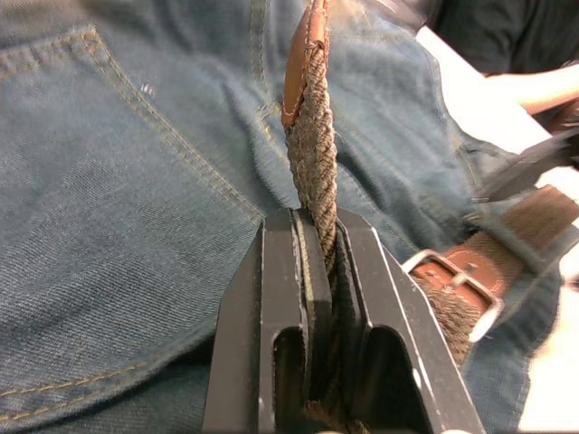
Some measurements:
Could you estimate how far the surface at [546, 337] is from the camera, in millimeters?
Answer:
233 millimeters.
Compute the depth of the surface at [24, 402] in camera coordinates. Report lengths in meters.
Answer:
Close to 0.097 meters.
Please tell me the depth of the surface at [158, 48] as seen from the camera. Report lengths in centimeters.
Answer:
Depth: 22.4 centimeters.
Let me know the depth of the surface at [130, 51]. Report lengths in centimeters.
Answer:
Depth: 20.9 centimeters.
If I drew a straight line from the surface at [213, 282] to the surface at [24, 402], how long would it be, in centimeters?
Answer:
approx 7.1 centimeters
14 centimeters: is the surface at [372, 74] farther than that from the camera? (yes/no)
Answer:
Yes
